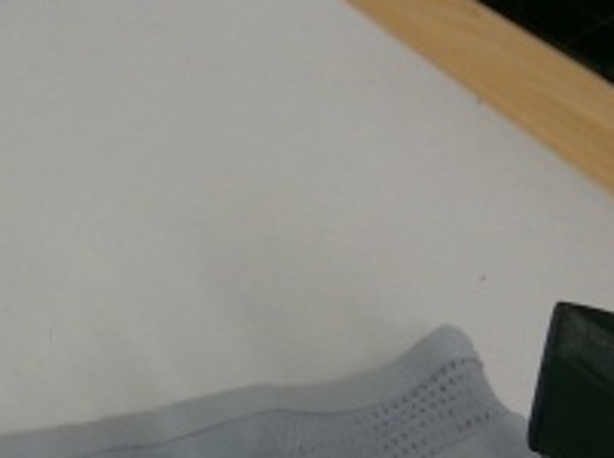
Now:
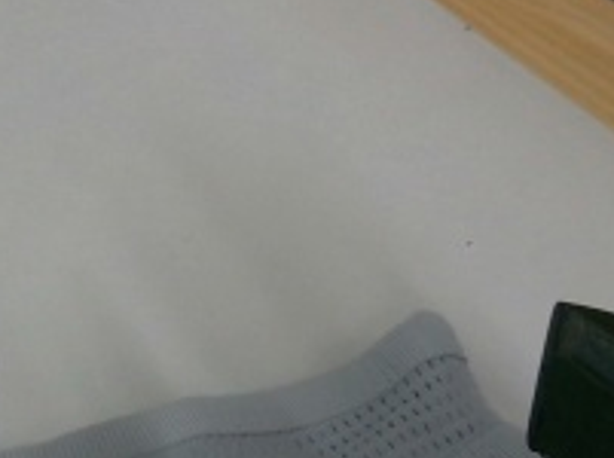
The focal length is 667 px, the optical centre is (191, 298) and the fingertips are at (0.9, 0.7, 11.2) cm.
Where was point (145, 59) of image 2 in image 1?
[199, 119]
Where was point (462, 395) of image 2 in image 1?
[479, 389]
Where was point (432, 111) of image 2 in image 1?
[448, 169]
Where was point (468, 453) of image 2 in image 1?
[485, 433]
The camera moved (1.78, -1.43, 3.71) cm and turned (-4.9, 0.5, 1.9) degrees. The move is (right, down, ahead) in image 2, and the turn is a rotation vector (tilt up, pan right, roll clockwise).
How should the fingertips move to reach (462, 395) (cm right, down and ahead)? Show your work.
In image 1: (479, 389)
Lens distortion: small
Corrected for the turn = (479, 389) rotated by (4.9, -0.5, -1.9) degrees = (472, 322)
Shift in y = 322 - 395 = -73 px
Pixels from centre = 322 - 298 = 24 px
Depth = (focal length * move down - pixels from centre * move ahead) / shift = (667 * (-1.43) - 24 * 3.71) / (-73) = (-953.81 - 89.04) / (-73) = -1042.85 / (-73) = 14.3 cm
Right of the camera = (x - centre x) * depth / focal length = (462 - 191) * 14.3 / 667 = 5.8 cm
Down from the camera = (y - centre y) * depth / focal length = (395 - 298) * 14.3 / 667 = 2.1 cm
Offset = (right, down, depth) - fingertips = (5.8, 2.1, 14.3) - (0.9, 0.7, 11.2) = (4.9, 1.4, 3.1) cm
Between the fingers? no
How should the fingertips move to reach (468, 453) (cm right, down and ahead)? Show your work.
In image 1: (485, 433)
Lens distortion: small
Corrected for the turn = (485, 433) rotated by (4.9, -0.5, -1.9) degrees = (478, 365)
Shift in y = 365 - 453 = -88 px
Pixels from centre = 365 - 298 = 67 px
Depth = (focal length * move down - pixels from centre * move ahead) / shift = (667 * (-1.43) - 67 * 3.71) / (-88) = (-953.81 - 248.57) / (-88) = -1202.38 / (-88) = 13.7 cm
Right of the camera = (x - centre x) * depth / focal length = (468 - 191) * 13.7 / 667 = 5.7 cm
Down from the camera = (y - centre y) * depth / focal length = (453 - 298) * 13.7 / 667 = 3.2 cm
Offset = (right, down, depth) - fingertips = (5.7, 3.2, 13.7) - (0.9, 0.7, 11.2) = (4.8, 2.5, 2.5) cm
Between the fingers? no
